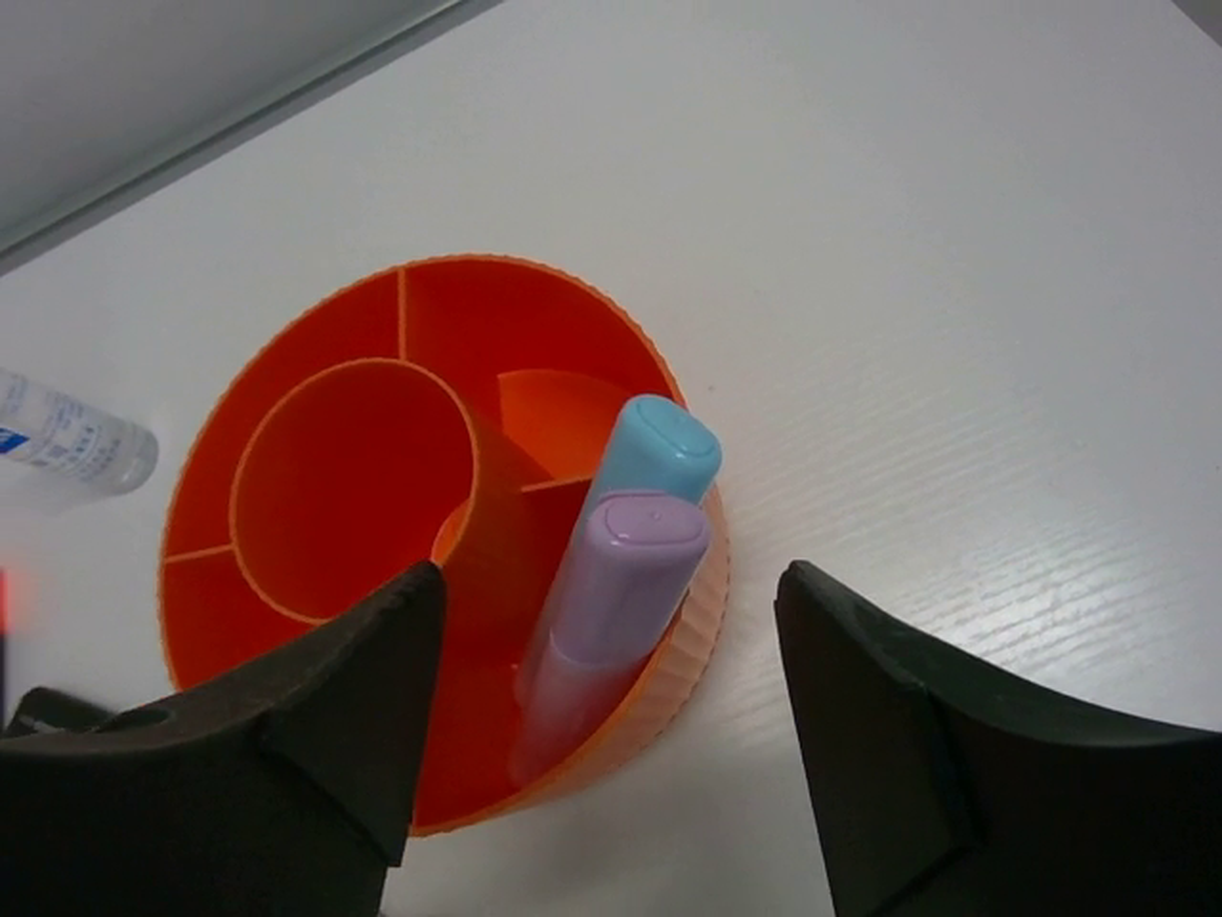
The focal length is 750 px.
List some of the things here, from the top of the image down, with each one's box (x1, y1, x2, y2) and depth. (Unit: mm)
orange plastic organizer cup: [160, 256, 729, 835], 187 mm
clear plastic bottle: [0, 369, 158, 495], 286 mm
light blue marker: [577, 395, 722, 529], 139 mm
purple marker: [510, 491, 710, 785], 128 mm

